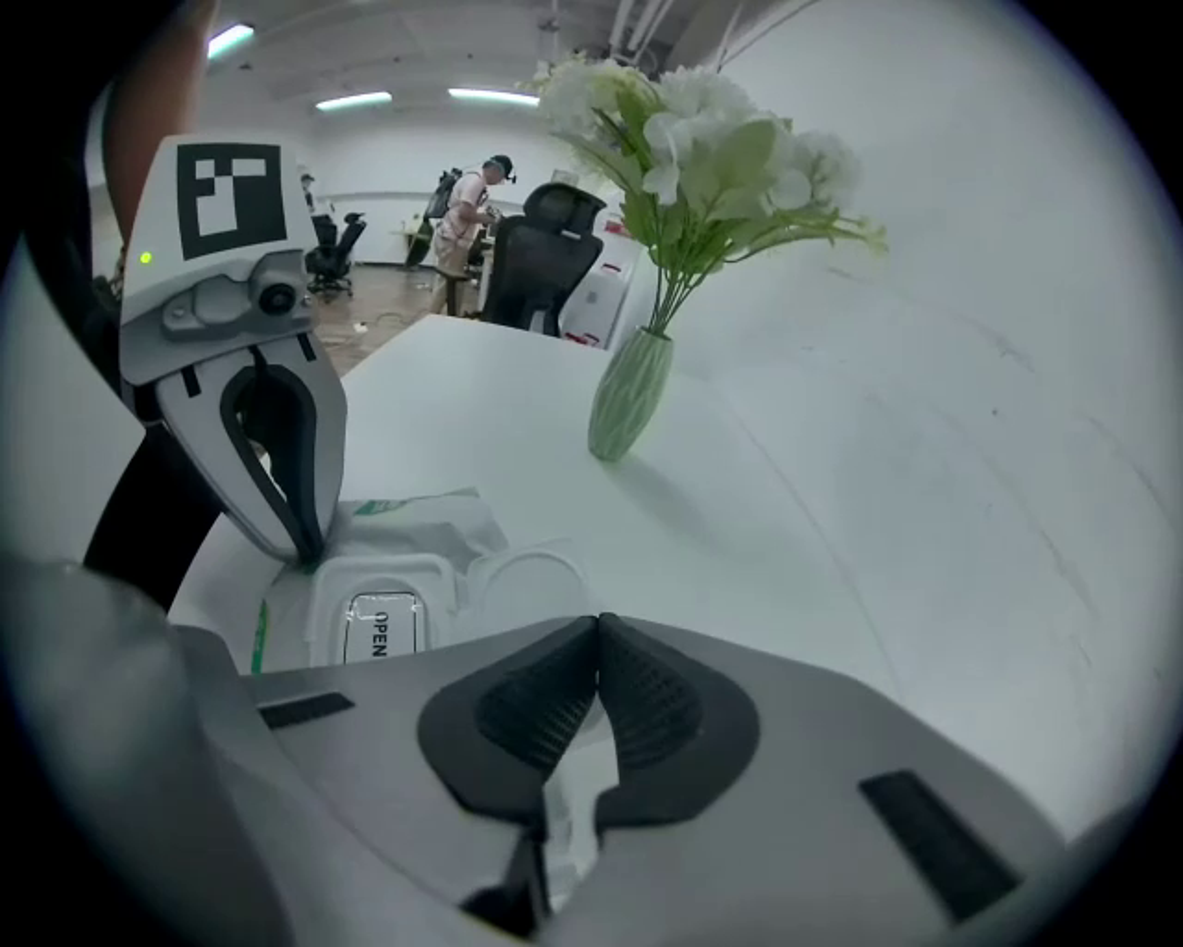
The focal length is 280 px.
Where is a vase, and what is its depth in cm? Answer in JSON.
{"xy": [631, 389], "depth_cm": 22.6}
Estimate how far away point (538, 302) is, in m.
1.17
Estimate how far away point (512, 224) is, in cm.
82.3
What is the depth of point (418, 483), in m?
0.20
